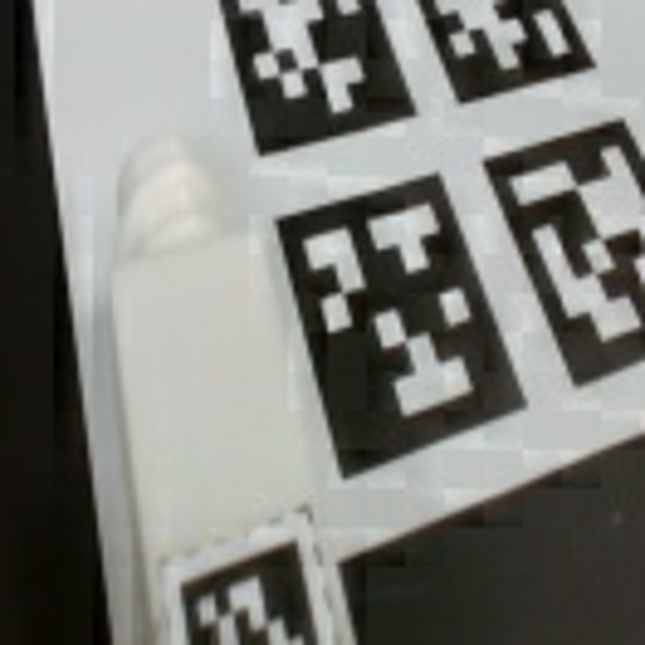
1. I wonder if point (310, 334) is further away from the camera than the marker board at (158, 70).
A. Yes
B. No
B
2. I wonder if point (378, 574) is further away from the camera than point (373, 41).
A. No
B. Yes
A
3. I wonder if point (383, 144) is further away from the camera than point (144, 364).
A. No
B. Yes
B
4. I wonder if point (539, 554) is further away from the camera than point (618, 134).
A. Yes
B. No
B
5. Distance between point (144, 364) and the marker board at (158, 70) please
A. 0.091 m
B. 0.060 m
A
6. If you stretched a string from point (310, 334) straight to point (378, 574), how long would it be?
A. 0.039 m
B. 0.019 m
A
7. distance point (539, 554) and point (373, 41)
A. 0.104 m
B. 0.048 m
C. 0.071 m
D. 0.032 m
A
